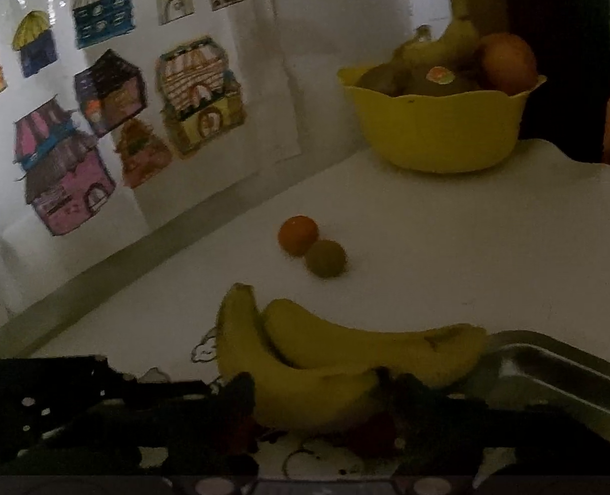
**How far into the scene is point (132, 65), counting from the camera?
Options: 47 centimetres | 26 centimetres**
26 centimetres

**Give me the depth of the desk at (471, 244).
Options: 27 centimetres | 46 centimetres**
27 centimetres

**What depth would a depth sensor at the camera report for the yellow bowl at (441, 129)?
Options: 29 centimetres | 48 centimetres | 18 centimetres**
29 centimetres

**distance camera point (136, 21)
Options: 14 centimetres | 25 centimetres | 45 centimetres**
25 centimetres

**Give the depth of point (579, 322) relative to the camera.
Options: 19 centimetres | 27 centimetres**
19 centimetres

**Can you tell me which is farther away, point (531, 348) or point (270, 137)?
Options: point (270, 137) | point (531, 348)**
point (270, 137)

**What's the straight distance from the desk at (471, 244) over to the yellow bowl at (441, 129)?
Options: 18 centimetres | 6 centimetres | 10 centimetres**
10 centimetres

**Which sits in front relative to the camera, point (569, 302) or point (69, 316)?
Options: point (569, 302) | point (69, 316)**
point (569, 302)

